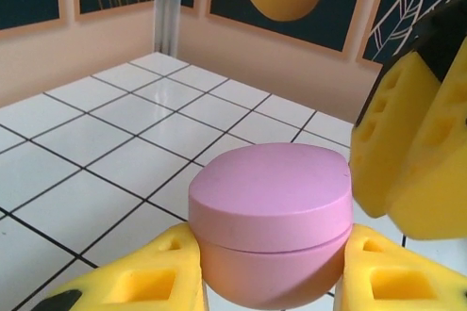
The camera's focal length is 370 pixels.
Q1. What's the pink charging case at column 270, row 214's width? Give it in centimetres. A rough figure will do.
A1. My estimate is 3 centimetres.

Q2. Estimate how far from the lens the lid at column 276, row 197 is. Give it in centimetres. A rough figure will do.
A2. About 8 centimetres.

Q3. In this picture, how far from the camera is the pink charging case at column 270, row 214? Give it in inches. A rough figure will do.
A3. Close to 3 inches.

